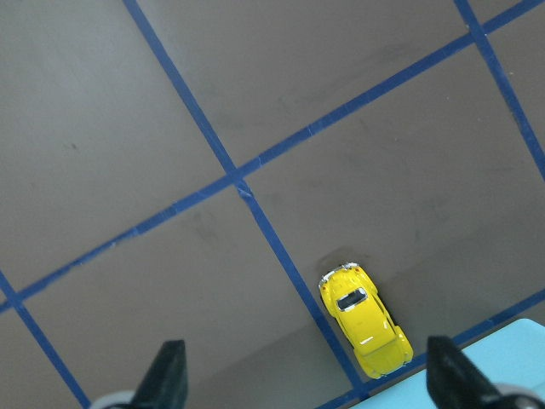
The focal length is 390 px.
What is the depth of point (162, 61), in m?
0.341
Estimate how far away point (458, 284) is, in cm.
36.3
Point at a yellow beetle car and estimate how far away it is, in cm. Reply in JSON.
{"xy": [349, 293], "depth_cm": 33.7}
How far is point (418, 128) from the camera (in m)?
0.344
